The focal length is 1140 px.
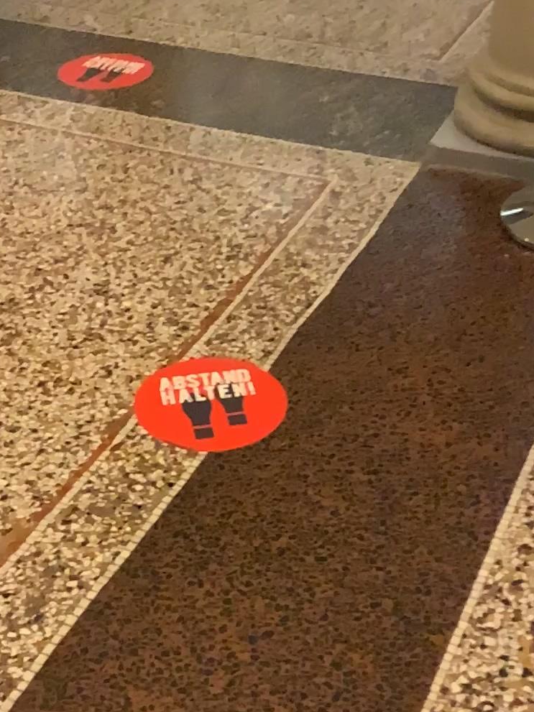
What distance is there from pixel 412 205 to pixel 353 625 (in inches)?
54.3

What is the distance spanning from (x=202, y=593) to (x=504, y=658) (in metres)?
0.47

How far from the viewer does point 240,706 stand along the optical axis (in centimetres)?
162

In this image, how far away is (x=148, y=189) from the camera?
2.94 meters

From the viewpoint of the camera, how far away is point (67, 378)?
2275mm

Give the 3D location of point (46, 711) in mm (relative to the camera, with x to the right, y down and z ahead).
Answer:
(-317, 512, 1603)

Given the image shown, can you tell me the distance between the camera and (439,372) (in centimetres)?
229

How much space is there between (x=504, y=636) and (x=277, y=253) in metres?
1.21

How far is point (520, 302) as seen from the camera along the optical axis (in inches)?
98.7

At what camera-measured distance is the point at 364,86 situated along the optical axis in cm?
350

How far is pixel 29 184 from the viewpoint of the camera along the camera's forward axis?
117 inches

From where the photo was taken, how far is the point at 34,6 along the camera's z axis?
4.17 meters

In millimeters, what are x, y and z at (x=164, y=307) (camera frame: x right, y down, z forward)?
(-223, -104, 2490)

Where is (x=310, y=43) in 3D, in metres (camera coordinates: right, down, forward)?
(0.14, -1.02, 3.83)

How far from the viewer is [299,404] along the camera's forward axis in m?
2.20
